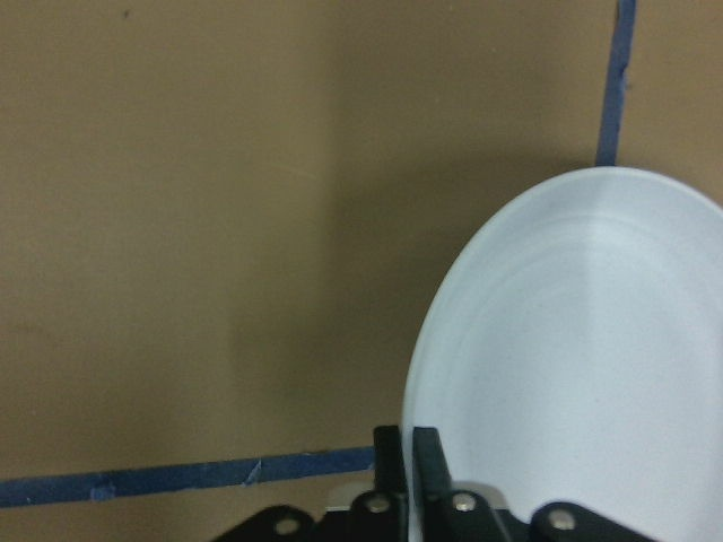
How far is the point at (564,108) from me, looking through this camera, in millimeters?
209 mm
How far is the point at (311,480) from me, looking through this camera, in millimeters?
203 mm
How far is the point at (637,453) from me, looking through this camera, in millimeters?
231 mm
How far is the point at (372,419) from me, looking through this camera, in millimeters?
206 mm
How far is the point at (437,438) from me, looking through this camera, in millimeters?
147 mm
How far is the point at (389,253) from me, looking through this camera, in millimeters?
197 mm
